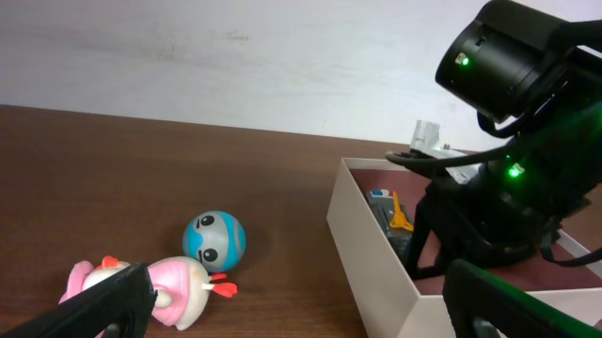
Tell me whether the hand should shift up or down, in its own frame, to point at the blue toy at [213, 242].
Down.
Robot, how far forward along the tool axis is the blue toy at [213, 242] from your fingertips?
14.3 centimeters.
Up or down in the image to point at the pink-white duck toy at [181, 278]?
Down.
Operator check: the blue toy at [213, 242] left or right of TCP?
Left.
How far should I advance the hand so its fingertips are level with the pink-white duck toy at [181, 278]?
10.2 centimeters.
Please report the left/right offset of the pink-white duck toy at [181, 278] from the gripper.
Left 9.2 centimeters.
